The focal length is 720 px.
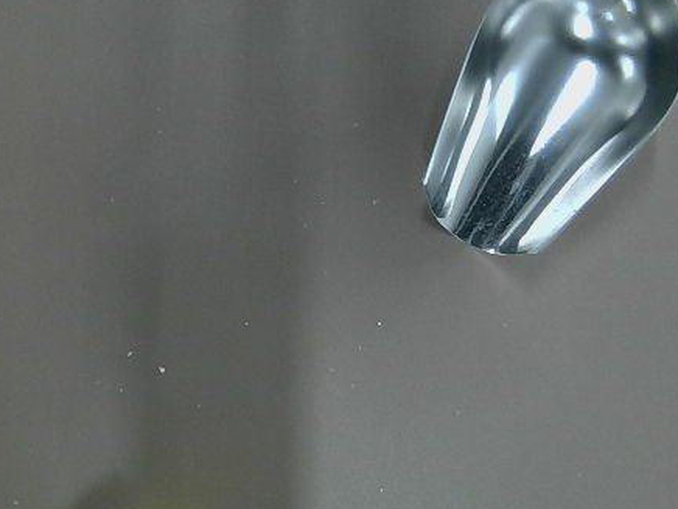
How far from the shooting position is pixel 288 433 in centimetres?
38.2

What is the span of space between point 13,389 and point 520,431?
27.3cm

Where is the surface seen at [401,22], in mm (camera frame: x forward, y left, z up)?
(383, -33, 123)

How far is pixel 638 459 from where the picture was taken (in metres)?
0.370

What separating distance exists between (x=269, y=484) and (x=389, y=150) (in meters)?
0.189

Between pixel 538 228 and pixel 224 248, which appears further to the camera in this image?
pixel 224 248

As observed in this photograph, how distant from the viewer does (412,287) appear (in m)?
0.379

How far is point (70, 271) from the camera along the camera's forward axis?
39.2 cm

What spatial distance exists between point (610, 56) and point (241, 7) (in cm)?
19.2

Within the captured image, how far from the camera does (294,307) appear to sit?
38.3 centimetres

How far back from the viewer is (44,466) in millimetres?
391

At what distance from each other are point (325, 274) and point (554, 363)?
12.9cm

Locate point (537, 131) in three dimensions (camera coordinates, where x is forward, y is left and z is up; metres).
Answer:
(0.353, -0.098, 0.060)

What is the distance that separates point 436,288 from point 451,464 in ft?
0.305

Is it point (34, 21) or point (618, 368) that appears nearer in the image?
point (618, 368)

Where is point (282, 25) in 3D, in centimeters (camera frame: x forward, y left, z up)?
(38.7, 3.0, 12.2)

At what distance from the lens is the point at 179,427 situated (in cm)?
38.6

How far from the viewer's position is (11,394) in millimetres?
393

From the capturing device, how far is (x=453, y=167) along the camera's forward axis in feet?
1.192

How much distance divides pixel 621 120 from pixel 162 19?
24.4cm

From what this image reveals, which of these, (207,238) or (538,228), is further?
(207,238)
